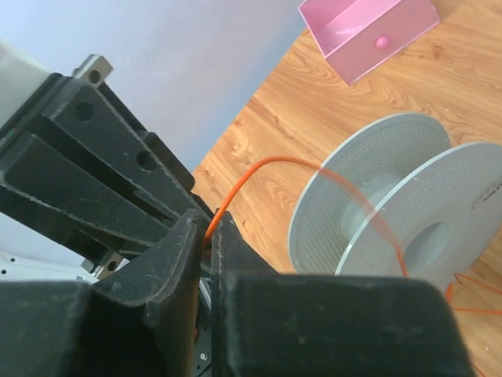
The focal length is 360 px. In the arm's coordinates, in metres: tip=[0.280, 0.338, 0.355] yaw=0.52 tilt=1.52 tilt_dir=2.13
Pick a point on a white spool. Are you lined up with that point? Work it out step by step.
White spool: pixel (437, 188)
Going straight down, the gripper lands at: (449, 341)
Offset right in the image ≈ 0.061 m, after correcting for the viewing angle (in raw pixels, the point is left of the landing spot)
Offset up in the image ≈ 0.073 m
Image right, in the arm's axes = (cos(yaw), sin(yaw)) = (cos(0.52), sin(0.52)) = (0.868, 0.497)
Image up, in the arm's axes = (-sin(yaw), cos(yaw)) = (-0.497, 0.868)
Move = offset right × image right + offset up × image up = 0.061 × (0.868, 0.497) + 0.073 × (-0.497, 0.868) = (0.017, 0.094) m
Target = tip + move = (0.280, 0.338) + (0.017, 0.094) = (0.297, 0.432) m
Distance to move = √(0.017² + 0.094²) = 0.096 m
Lined up (within 0.02 m)? 0.096 ≥ 0.02, so no
